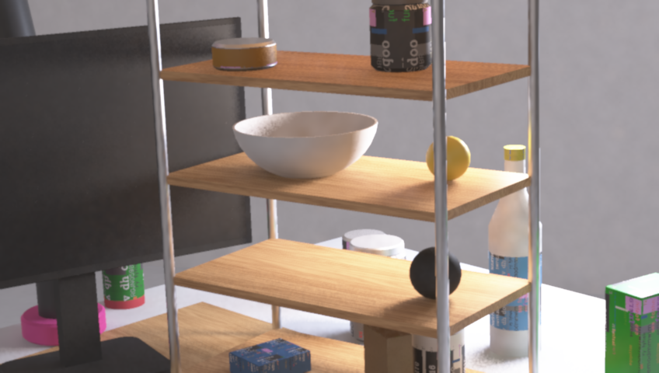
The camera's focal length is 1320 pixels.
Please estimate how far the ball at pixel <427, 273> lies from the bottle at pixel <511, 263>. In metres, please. 0.27 m
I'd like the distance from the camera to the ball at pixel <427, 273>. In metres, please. 1.64 m
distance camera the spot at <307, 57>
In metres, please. 1.82 m
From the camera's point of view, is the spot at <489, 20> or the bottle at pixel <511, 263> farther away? the spot at <489, 20>
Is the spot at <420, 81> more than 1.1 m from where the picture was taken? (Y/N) Y
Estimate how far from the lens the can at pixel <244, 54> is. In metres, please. 1.71 m
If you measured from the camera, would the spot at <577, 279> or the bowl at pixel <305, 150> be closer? the bowl at pixel <305, 150>
